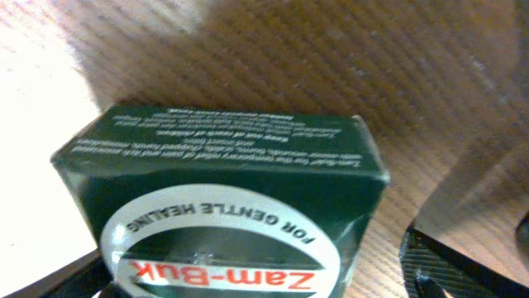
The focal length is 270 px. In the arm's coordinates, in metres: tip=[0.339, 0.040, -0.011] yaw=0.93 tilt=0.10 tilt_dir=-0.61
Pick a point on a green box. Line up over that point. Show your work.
Green box: pixel (226, 198)
Spot straight below the gripper: (264, 236)
Gap right in the image: about -0.007 m
Gap up in the image: about 0.045 m
Image right, in the arm's axes = (cos(yaw), sin(yaw)) = (cos(0.93), sin(0.93)) = (0.598, 0.802)
Image up, in the arm's axes = (-sin(yaw), cos(yaw)) = (-0.802, 0.598)
Move = gap right * image right + gap up * image up = -0.007 * (0.598, 0.802) + 0.045 * (-0.802, 0.598) = (-0.040, 0.021) m
Target = tip + move = (0.339, 0.040) + (-0.040, 0.021) = (0.299, 0.061) m
Length of the move = sqrt((-0.040)^2 + 0.021^2) = 0.045 m
Lined up before the move (within 0.02 m)? 0.045 >= 0.02, so no
